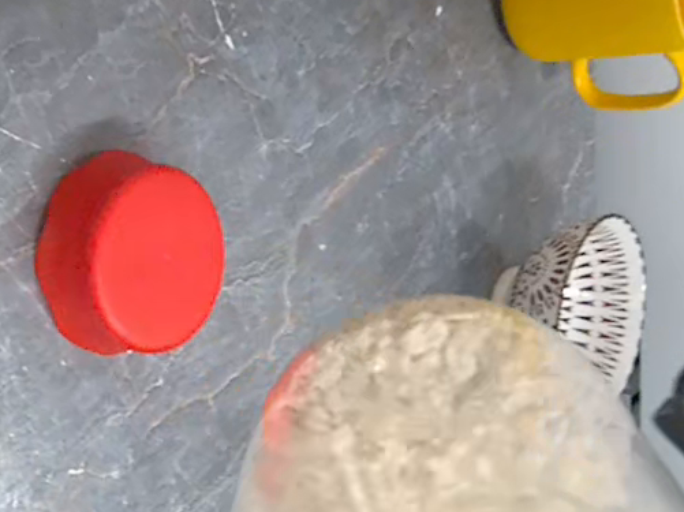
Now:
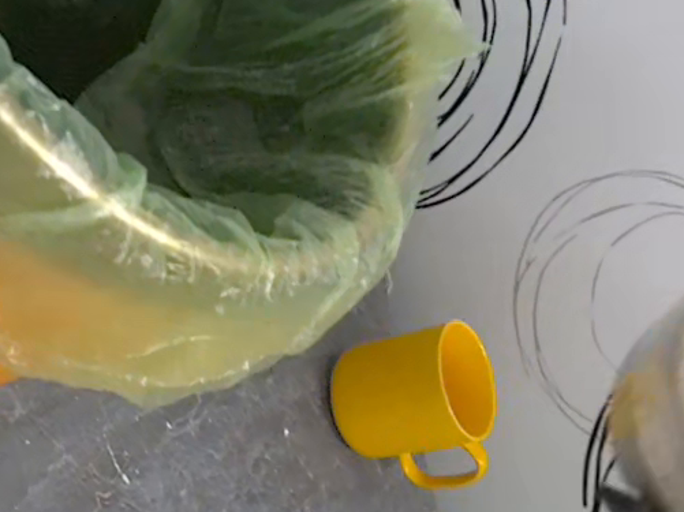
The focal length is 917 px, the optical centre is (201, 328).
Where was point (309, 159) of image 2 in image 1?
out of view
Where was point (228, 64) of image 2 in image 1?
out of view
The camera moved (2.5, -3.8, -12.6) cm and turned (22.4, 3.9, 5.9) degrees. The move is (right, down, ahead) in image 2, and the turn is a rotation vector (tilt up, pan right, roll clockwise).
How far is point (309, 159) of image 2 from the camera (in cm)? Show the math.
Same point in image 1: out of view, so can't triangulate
Estimated depth ≈ 28.8 cm
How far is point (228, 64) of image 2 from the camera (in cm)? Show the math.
Same point in image 1: out of view, so can't triangulate
Estimated depth ≈ 33.0 cm
